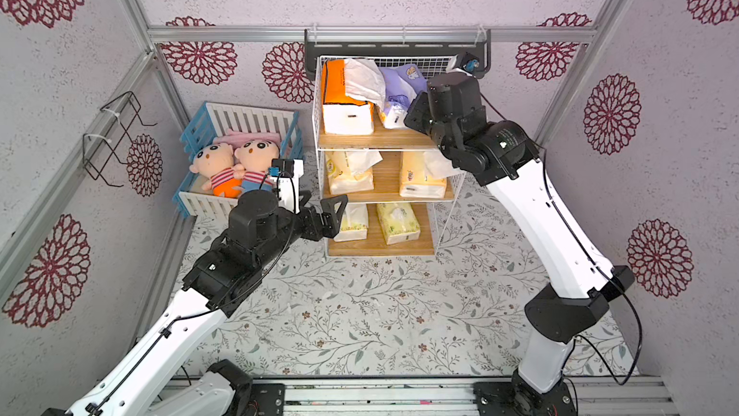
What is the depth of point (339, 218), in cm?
63.0
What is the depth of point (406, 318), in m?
0.875
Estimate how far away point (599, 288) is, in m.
0.440
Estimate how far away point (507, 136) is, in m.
0.466
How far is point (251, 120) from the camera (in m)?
1.086
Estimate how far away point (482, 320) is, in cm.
87.4
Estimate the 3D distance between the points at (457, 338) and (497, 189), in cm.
51.1
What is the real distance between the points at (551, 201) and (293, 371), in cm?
65.1
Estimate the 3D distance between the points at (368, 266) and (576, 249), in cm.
58.8
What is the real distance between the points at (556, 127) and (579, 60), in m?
0.231
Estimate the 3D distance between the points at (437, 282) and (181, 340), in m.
0.664
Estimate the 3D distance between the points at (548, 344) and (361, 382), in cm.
41.0
